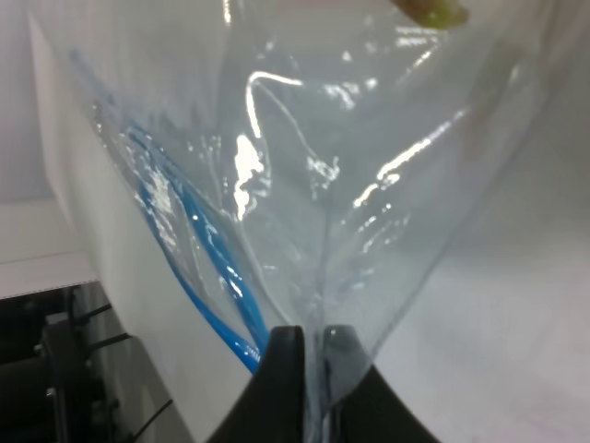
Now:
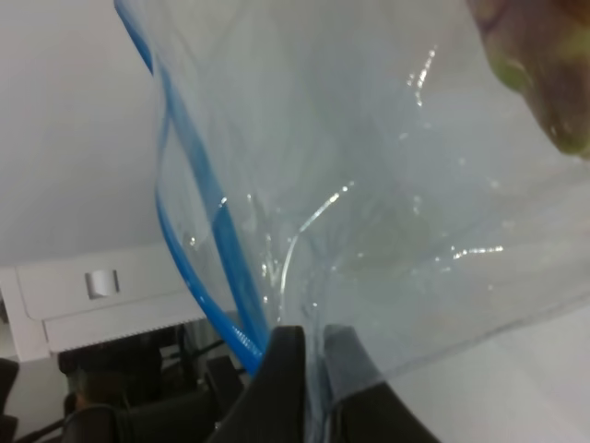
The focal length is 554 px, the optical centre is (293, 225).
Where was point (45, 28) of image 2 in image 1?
out of view
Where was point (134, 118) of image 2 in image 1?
out of view
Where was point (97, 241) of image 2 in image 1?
out of view
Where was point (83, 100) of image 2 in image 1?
out of view
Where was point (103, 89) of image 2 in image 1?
out of view
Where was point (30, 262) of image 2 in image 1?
out of view
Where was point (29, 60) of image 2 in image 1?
out of view
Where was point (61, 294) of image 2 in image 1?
out of view
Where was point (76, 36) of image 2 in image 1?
out of view
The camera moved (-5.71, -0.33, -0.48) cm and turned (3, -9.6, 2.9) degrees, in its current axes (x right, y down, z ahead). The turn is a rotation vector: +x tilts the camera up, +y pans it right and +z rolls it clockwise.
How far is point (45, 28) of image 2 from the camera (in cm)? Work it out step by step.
Match in image 1: out of view, so can't triangulate
Depth by eye ~ 56.7 cm
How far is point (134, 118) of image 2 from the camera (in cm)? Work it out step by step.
Match in image 1: out of view, so can't triangulate
Depth by eye ~ 65.7 cm
